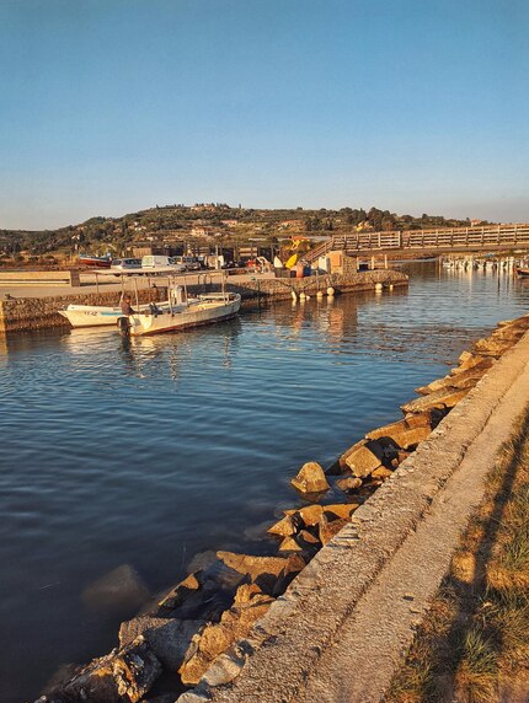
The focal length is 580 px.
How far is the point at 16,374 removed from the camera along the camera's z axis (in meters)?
21.8

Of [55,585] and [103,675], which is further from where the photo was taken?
[55,585]

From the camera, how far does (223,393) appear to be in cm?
1824

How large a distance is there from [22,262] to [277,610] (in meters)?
70.5

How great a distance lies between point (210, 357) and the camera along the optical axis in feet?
81.8

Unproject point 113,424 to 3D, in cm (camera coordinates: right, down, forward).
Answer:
(-390, 189, 1516)

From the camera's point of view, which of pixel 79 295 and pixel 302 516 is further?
pixel 79 295

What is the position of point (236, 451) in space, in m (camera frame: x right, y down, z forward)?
(-0.60, 2.18, 12.73)

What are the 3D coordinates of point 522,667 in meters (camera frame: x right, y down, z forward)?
(1.73, 2.13, 3.93)

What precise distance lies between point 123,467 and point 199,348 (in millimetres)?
15610

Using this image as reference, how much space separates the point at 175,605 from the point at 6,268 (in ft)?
199

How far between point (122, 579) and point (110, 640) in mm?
1242

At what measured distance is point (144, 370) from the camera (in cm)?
2223

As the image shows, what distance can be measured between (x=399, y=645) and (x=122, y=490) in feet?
24.8

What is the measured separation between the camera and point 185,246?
79.5 metres

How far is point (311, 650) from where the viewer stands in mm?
4192

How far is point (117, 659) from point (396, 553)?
2.65 metres

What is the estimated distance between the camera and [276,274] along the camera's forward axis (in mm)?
57024

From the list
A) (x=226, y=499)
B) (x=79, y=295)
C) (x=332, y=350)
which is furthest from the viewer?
(x=79, y=295)

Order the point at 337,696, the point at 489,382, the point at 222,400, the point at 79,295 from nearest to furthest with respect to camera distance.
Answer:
the point at 337,696 < the point at 489,382 < the point at 222,400 < the point at 79,295

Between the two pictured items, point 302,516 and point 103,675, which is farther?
point 302,516

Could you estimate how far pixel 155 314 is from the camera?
104ft

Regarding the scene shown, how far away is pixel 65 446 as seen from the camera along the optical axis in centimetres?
1346
